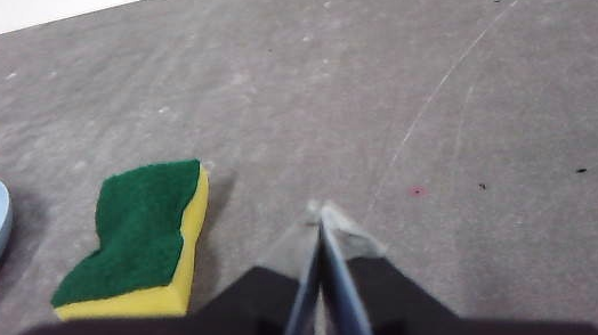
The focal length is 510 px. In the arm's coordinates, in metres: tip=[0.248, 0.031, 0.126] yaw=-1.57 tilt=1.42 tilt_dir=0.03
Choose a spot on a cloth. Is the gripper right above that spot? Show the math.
Cloth: pixel (139, 240)
Spot straight below the gripper: below the picture
Error right in the picture: about -0.120 m
Error up in the picture: about 0.108 m
Picture right, in the arm's axes = (cos(yaw), sin(yaw)) = (cos(-1.57), sin(-1.57)) = (0.001, -1.000)
Picture up, in the arm's axes = (-sin(yaw), cos(yaw)) = (1.000, 0.001)
Move = error right * picture right + error up * picture up = -0.120 * (0.001, -1.000) + 0.108 * (1.000, 0.001) = (0.108, 0.120) m
New position = tip + move = (0.248, 0.031) + (0.108, 0.120) = (0.356, 0.151) m
Distance to move = sqrt(0.108^2 + 0.120^2) = 0.161 m
Lined up (within 0.02 m)? 0.161 >= 0.02, so no
